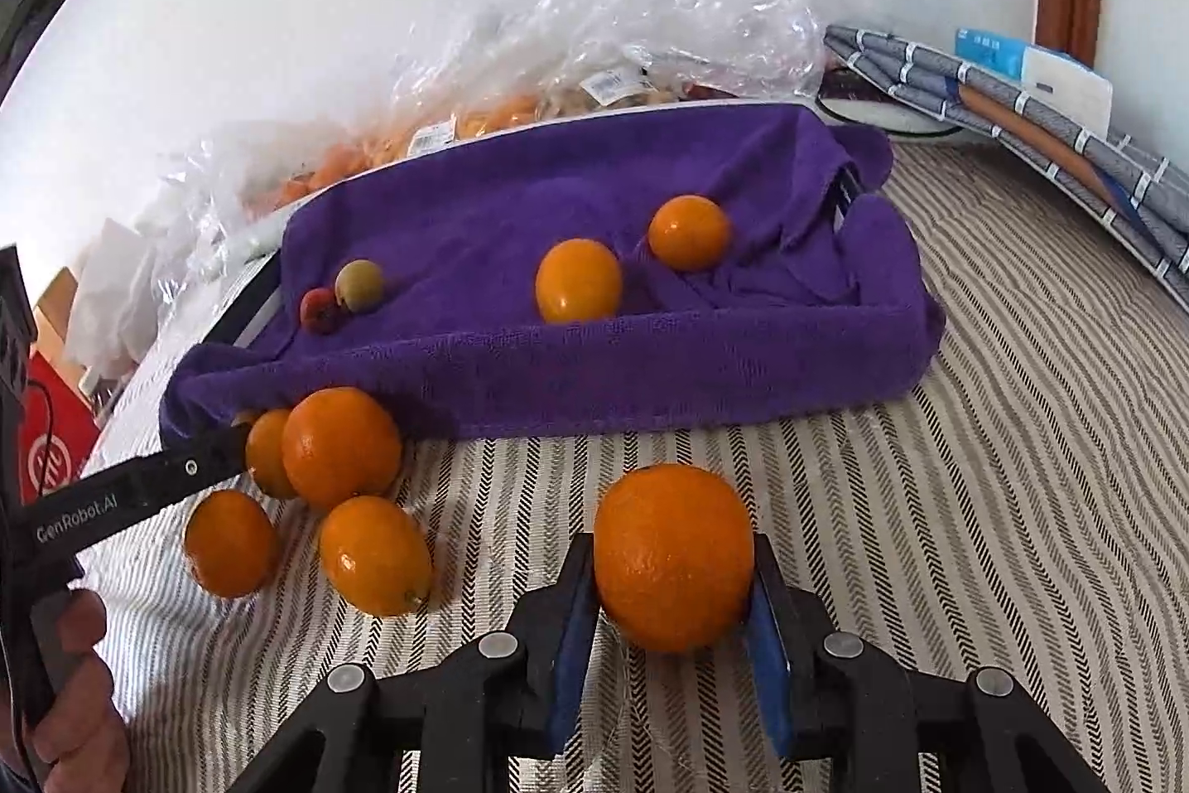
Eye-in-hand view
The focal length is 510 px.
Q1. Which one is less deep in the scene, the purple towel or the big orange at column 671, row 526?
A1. big orange

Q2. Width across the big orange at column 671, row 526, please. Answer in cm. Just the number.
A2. 3.3

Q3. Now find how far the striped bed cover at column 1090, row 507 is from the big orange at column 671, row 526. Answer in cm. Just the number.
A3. 13.3

